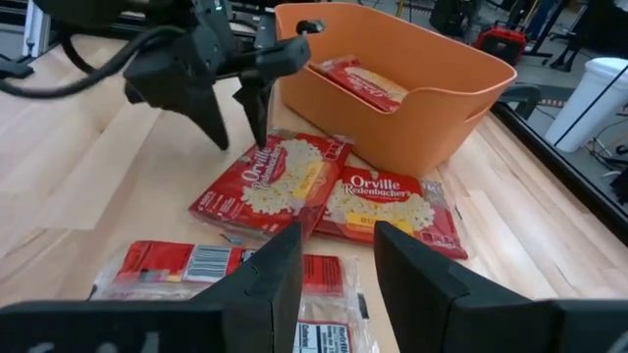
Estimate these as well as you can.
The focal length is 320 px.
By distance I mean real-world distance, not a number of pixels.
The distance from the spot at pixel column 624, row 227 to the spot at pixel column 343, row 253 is 33.0 cm.
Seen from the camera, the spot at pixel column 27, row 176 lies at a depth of 28.2 cm.
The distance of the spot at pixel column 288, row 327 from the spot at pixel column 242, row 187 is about 22.2 cm.
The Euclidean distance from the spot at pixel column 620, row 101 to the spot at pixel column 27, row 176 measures 277.5 cm.
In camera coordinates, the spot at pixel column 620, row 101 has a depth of 195.1 cm.
